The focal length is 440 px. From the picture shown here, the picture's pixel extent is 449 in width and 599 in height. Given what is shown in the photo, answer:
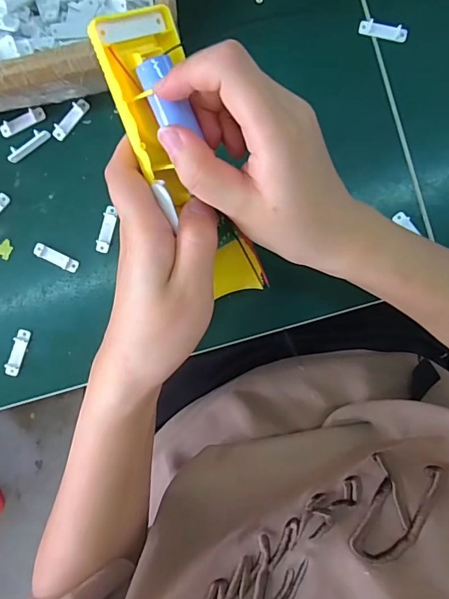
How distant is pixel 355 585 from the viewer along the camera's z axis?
0.689ft

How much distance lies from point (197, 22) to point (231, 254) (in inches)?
7.96

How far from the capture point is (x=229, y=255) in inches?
10.66

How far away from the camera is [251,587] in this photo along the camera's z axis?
247 millimetres

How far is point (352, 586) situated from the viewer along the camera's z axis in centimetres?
21.1

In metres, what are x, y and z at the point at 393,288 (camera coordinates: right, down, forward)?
(0.095, -0.006, 0.242)

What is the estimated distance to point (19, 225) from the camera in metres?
0.36

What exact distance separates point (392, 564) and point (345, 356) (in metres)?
0.21

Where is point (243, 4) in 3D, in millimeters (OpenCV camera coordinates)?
(16, -234, 334)

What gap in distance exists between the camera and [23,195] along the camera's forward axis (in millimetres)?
356

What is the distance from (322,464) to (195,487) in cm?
9.4

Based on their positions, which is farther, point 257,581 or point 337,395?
point 337,395

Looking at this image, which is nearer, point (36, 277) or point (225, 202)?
point (225, 202)

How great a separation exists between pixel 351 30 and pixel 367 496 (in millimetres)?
337

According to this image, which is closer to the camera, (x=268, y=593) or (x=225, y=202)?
(x=225, y=202)

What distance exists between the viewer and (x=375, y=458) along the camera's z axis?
0.983 ft

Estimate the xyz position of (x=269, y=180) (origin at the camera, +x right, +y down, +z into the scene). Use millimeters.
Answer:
(21, -55, 198)

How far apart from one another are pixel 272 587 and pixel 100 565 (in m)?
0.13

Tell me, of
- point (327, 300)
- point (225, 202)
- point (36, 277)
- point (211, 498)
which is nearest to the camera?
point (225, 202)

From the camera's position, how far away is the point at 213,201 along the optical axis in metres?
0.21

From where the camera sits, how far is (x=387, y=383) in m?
0.40

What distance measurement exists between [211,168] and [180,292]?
0.201ft

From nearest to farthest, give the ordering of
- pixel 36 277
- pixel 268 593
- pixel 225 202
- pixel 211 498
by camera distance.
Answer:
pixel 225 202 → pixel 268 593 → pixel 211 498 → pixel 36 277
